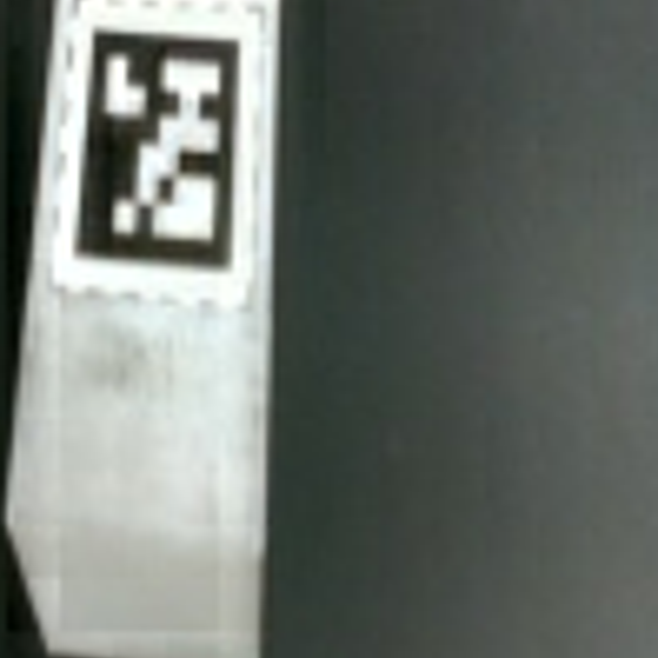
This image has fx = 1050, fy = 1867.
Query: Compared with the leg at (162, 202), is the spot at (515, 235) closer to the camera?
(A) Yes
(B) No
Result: (B) No
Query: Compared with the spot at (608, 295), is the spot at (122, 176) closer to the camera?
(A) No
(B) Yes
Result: (B) Yes
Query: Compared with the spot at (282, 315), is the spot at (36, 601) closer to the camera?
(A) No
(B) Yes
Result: (B) Yes
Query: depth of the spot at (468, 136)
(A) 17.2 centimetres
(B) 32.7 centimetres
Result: (A) 17.2 centimetres
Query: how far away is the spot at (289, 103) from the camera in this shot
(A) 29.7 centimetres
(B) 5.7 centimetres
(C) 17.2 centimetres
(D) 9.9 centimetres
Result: (C) 17.2 centimetres
